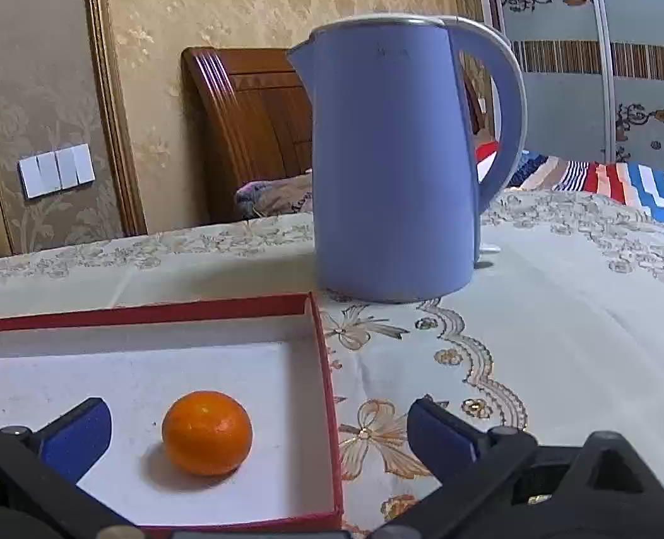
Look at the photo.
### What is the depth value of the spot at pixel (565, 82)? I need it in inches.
115.1 in

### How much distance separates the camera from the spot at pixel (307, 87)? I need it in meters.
0.387 m

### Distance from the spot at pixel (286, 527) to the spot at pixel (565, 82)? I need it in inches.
140.9 in

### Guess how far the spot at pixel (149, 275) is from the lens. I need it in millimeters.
475 mm

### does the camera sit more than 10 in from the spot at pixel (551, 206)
yes

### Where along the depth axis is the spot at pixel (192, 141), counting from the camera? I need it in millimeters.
1217 mm

